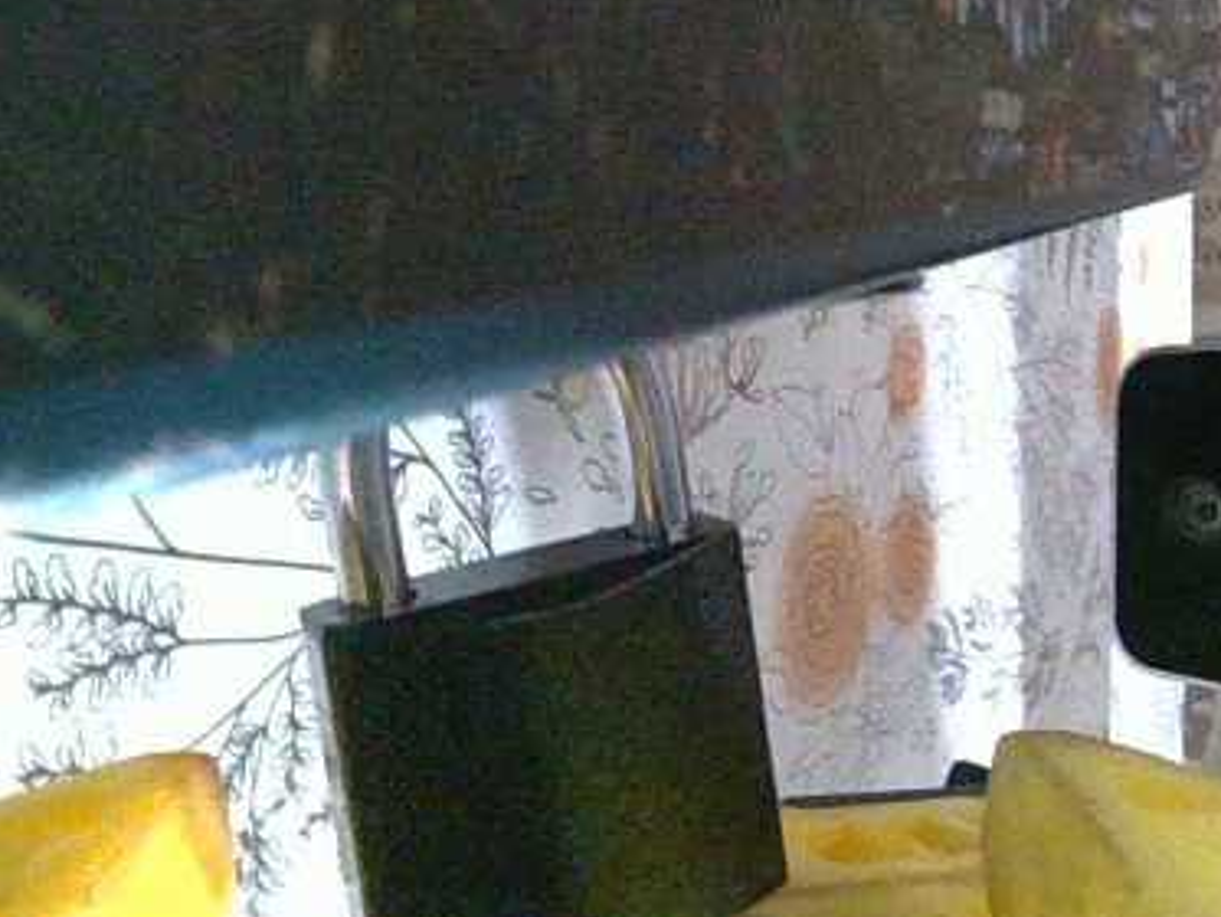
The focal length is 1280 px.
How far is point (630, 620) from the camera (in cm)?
8.9
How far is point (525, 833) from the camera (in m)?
0.09
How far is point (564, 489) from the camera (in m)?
0.17
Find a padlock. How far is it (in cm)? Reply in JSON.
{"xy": [548, 738], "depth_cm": 8.5}
